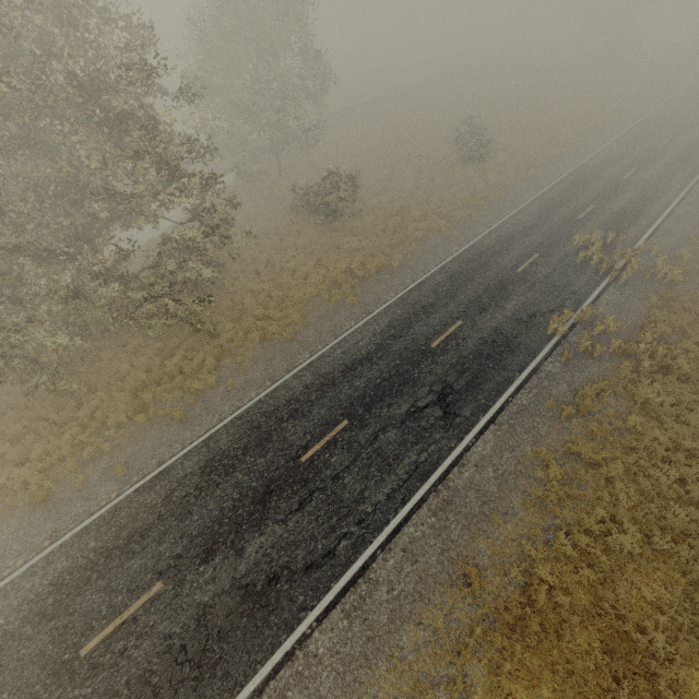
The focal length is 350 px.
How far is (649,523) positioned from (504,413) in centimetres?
492

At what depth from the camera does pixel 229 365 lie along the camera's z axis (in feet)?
53.4

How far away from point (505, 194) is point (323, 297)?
16860mm

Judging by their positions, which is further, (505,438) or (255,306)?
(255,306)

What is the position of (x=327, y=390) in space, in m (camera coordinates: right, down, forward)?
(-0.92, 1.69, 14.38)

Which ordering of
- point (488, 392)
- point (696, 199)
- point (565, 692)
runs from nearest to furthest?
point (565, 692)
point (488, 392)
point (696, 199)

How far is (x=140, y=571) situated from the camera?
33.9 feet

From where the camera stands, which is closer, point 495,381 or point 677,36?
point 495,381

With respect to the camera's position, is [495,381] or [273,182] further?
[273,182]

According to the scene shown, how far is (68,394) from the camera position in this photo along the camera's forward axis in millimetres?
15984

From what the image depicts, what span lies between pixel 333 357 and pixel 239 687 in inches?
426

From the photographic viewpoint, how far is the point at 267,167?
34.6 m

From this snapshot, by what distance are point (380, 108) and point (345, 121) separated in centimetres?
560

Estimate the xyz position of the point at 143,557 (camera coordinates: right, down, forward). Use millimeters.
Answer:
(-6250, 6316, 10609)

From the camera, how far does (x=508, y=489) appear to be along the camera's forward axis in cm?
1123

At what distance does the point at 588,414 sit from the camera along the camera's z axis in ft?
42.0

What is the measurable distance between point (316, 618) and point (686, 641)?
914 centimetres

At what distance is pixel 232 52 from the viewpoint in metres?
23.3

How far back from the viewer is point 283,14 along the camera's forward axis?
2267 cm

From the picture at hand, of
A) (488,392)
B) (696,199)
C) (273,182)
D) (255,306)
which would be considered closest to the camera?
(488,392)

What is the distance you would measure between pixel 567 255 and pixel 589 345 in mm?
6810

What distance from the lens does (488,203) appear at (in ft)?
81.9

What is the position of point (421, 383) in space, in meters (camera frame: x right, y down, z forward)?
(2.89, 1.39, 14.13)
